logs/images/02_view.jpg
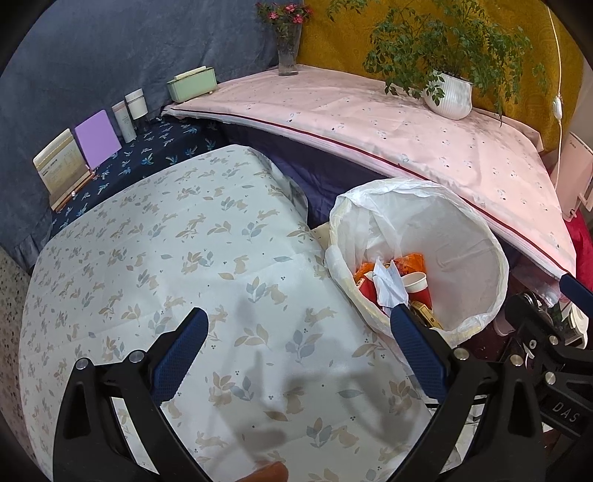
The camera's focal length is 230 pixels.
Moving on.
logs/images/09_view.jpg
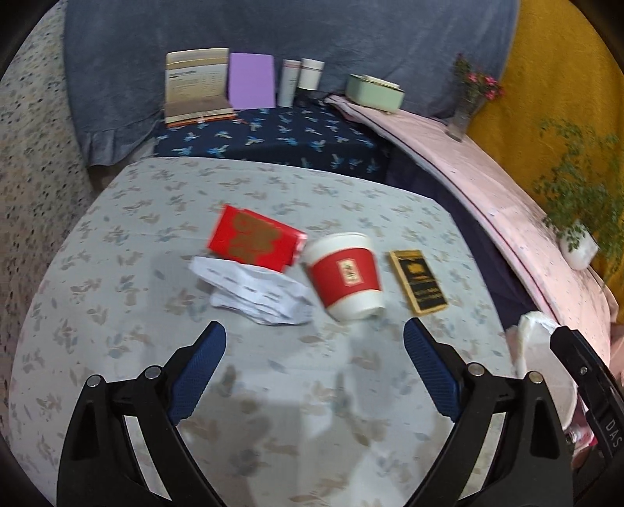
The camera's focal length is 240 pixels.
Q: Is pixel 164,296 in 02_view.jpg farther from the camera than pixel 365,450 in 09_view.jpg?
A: Yes
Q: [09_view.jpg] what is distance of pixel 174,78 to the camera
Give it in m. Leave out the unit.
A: 0.505
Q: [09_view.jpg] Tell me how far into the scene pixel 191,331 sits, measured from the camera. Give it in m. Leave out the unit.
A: 0.196
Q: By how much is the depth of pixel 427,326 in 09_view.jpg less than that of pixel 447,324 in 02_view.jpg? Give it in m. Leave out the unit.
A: 0.060
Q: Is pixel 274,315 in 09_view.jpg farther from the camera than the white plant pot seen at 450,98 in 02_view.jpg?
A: No
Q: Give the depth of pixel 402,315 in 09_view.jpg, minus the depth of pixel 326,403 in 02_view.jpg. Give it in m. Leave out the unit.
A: 0.100
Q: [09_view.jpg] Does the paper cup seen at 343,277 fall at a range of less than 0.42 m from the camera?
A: Yes
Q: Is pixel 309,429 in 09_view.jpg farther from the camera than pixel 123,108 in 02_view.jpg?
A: No
